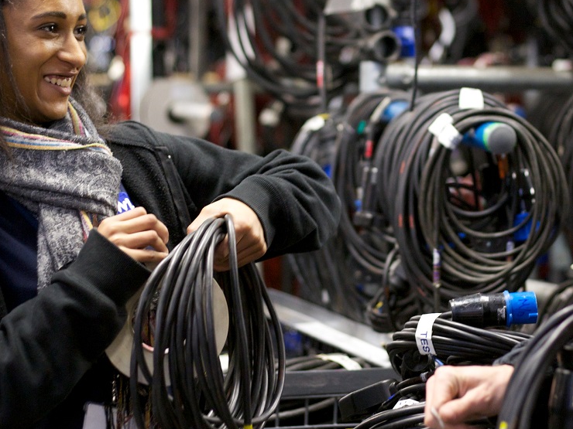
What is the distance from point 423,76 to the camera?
132 inches

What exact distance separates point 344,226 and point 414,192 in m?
0.48

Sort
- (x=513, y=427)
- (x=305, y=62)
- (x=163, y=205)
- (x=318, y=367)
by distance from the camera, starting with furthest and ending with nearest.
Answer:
(x=305, y=62) → (x=318, y=367) → (x=163, y=205) → (x=513, y=427)

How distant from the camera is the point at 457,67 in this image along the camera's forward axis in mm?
3562

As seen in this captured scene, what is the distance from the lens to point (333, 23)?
423cm

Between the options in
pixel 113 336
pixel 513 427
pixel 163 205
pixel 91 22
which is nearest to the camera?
pixel 513 427

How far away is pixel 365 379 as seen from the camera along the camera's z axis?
224cm

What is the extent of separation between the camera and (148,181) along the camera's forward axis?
1847 mm

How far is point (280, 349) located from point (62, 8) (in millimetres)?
658

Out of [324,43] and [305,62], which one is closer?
[324,43]

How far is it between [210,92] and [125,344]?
386 cm

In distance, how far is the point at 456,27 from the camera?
16.1ft

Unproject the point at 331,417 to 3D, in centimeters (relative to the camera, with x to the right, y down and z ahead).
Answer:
(9, 41, 220)

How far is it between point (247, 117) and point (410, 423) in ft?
11.8

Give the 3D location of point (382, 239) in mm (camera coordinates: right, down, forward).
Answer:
(289, 74, 3223)

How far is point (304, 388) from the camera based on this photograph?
2.16 meters

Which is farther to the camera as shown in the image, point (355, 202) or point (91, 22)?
point (91, 22)

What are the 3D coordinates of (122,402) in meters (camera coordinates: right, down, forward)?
(-0.25, 0.29, 1.69)

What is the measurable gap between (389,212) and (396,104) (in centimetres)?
43

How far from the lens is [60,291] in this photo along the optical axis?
1528mm

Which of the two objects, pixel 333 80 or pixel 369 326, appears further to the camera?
pixel 333 80

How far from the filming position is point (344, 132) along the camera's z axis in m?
3.37

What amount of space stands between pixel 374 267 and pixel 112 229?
68.9 inches
